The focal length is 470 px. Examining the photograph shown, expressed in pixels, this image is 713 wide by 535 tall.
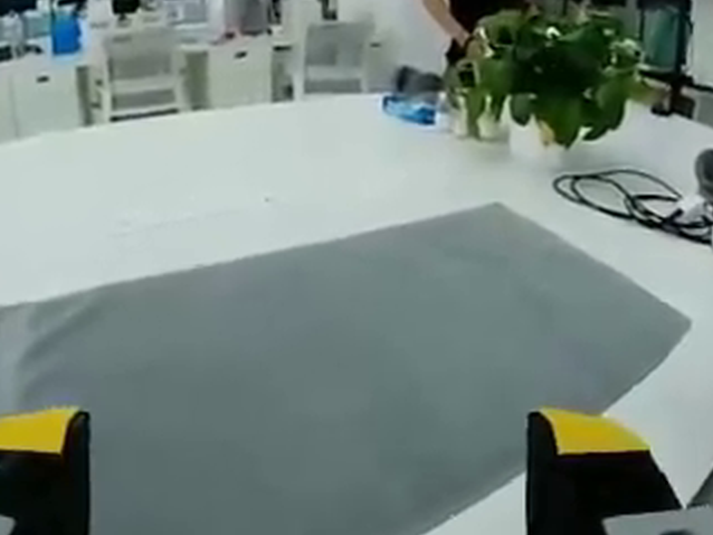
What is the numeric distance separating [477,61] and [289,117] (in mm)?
451

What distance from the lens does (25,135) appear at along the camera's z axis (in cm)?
215.8

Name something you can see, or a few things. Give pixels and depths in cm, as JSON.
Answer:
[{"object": "white worktop", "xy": [168, 184], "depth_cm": 68.1}, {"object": "grey towel", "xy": [302, 374], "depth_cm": 36.6}]

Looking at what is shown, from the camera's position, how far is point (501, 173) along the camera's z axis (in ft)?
2.575

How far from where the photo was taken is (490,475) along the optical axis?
0.289 meters

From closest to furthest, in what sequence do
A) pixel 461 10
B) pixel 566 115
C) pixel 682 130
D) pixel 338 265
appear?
pixel 338 265 < pixel 566 115 < pixel 682 130 < pixel 461 10

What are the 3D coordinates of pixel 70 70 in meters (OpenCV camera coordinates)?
(-1.611, -1.061, 2.137)

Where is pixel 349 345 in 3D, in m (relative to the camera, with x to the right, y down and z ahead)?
(-0.005, 0.067, 0.401)

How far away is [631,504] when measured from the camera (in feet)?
0.233

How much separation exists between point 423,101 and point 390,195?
0.455m

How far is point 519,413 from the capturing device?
33.7 cm

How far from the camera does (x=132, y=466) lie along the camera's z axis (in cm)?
27.2

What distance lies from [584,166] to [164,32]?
2481 millimetres

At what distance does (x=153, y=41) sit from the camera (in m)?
2.336

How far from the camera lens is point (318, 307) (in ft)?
1.456

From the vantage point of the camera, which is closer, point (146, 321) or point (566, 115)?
point (146, 321)

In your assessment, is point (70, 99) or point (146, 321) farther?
point (70, 99)

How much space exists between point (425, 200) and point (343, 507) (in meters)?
0.482
